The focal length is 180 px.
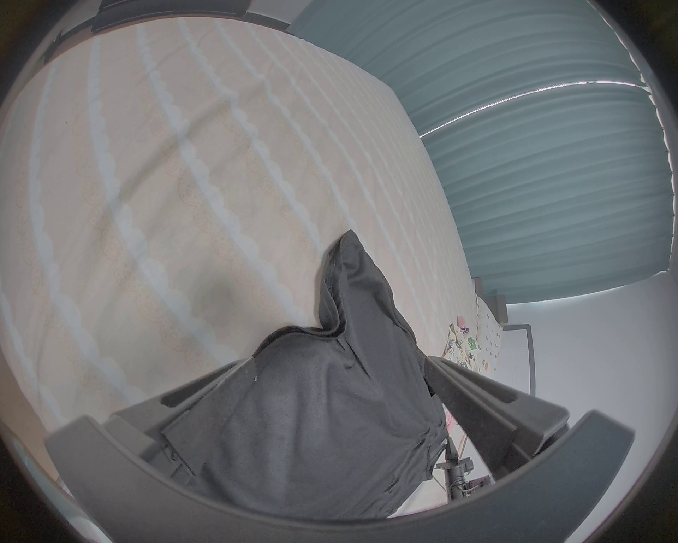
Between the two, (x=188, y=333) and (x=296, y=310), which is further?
(x=296, y=310)

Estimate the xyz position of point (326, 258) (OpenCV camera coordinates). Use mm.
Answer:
(-14, -15, 221)

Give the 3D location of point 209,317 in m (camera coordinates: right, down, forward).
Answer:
(-0.103, 0.037, 0.126)

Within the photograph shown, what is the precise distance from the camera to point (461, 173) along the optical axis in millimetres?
1098

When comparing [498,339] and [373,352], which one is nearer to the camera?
[373,352]

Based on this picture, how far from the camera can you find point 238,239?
0.152 m

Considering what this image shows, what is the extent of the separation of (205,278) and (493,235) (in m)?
1.771

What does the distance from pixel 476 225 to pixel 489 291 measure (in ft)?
2.463

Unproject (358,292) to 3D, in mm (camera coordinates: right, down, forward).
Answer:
(27, 28, 244)

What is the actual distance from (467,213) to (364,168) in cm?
136.7

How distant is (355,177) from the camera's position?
0.295m

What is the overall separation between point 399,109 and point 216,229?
104.3 cm

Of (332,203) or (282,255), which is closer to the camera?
(282,255)

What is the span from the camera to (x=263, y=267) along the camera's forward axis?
16.6cm

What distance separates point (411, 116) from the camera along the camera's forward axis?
102.6 cm

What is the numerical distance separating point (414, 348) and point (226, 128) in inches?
17.63

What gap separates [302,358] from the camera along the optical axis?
17.2cm

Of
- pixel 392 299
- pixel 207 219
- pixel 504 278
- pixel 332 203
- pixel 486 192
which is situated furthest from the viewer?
pixel 504 278

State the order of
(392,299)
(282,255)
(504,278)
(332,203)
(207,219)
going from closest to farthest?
(207,219)
(282,255)
(332,203)
(392,299)
(504,278)

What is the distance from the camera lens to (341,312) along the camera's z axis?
0.209 m

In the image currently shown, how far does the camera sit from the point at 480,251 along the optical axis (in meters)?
1.348

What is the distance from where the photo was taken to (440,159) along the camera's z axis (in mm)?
1122

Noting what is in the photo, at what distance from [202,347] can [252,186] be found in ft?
0.509
